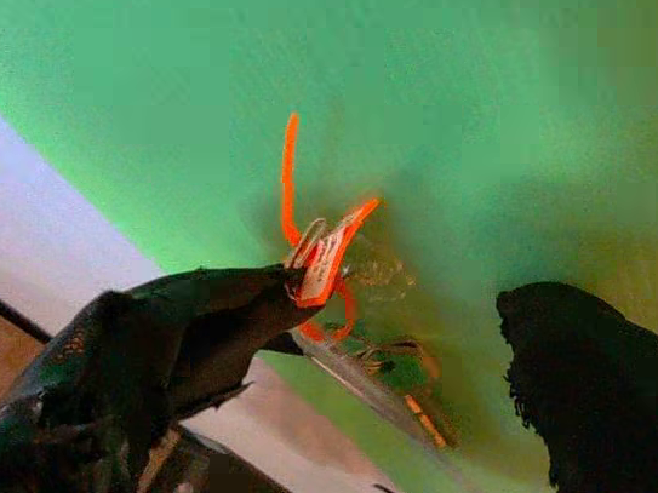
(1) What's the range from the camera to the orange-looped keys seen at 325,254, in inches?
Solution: Estimated at 4.2 in.
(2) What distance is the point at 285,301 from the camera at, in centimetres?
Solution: The depth is 10.9 cm.
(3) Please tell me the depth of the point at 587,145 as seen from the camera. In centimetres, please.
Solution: Close to 7.4 cm.
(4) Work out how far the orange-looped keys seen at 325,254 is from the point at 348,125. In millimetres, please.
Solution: Just about 30 mm.
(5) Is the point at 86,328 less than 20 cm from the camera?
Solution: Yes.
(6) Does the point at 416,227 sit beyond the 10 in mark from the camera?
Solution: No.
